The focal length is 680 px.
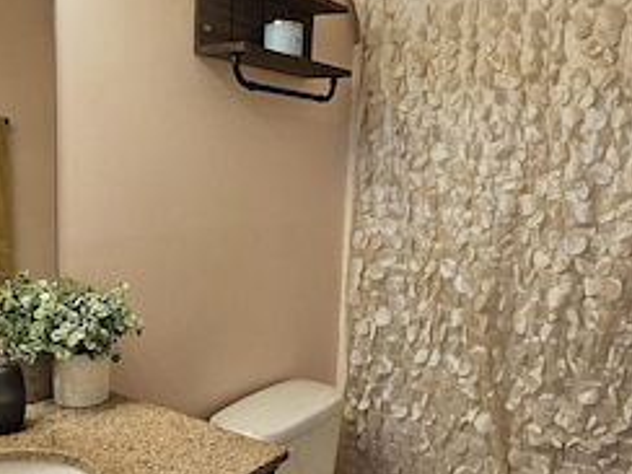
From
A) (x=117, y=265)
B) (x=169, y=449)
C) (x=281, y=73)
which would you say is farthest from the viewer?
(x=281, y=73)

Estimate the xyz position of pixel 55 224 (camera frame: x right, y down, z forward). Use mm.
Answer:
(-557, -27, 1457)

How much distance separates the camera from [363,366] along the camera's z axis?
226cm

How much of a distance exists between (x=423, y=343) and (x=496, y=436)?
34 cm

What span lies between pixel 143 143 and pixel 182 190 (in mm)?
160

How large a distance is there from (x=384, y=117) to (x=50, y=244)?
1.12m

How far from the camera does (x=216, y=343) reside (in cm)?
186

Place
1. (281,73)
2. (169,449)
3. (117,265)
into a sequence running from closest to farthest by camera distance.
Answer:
(169,449)
(117,265)
(281,73)

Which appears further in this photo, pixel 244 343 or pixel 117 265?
pixel 244 343

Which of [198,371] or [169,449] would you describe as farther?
[198,371]

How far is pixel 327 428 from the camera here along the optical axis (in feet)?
6.33

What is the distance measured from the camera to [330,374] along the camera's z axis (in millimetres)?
2352

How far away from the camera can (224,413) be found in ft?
5.95

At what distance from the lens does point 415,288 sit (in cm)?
214

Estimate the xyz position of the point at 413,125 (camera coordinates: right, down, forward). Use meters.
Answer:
(0.30, -0.34, 2.10)

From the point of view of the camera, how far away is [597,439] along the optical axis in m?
1.88

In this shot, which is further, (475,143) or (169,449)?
(475,143)

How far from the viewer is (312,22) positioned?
6.63 feet

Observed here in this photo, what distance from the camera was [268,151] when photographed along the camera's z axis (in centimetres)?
196

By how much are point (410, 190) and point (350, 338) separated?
0.55 metres

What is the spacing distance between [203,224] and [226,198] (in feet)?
0.35

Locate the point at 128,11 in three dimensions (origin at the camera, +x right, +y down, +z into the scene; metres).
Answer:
(-0.42, -0.50, 1.54)

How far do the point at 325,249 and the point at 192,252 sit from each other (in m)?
0.61
